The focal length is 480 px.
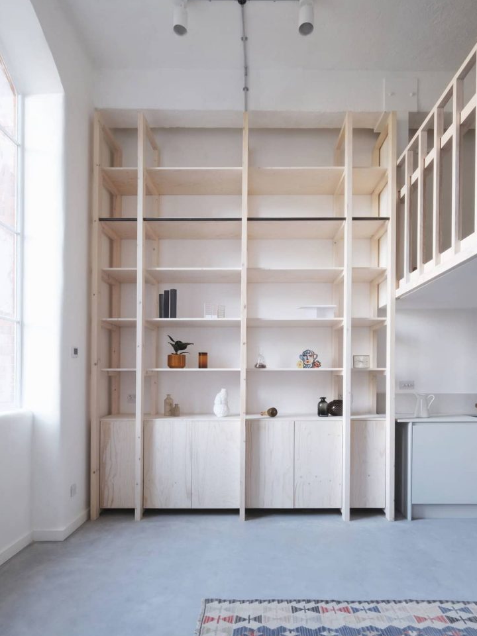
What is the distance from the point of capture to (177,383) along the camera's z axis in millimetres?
4453

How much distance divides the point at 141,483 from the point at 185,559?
0.97 m

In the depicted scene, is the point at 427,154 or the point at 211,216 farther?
the point at 211,216

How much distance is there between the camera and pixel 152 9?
351 cm

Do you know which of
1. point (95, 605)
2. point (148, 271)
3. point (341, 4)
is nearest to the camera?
point (95, 605)

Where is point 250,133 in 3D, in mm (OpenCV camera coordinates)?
(110, -1741, 4603)

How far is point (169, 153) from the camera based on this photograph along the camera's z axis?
460 centimetres

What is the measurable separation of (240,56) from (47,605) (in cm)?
404

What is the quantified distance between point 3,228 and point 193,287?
1.73 meters

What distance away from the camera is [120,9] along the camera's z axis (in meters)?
3.52

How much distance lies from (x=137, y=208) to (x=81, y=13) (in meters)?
1.43

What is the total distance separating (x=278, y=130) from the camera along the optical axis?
4609 mm

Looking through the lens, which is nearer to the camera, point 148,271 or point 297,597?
point 297,597

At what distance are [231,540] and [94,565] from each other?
942 millimetres

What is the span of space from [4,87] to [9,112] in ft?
0.51

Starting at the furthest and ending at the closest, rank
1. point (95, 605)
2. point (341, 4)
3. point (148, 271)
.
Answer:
point (148, 271) > point (341, 4) > point (95, 605)

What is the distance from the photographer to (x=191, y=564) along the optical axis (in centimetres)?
299

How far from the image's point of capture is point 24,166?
3.52 m

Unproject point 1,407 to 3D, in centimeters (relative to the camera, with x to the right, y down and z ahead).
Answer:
(-156, 59, 320)

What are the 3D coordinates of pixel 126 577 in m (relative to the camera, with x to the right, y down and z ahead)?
(-0.65, 1.51, 2.80)

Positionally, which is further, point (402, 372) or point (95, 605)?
point (402, 372)

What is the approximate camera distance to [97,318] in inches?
157

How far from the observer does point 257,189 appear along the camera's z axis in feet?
14.6
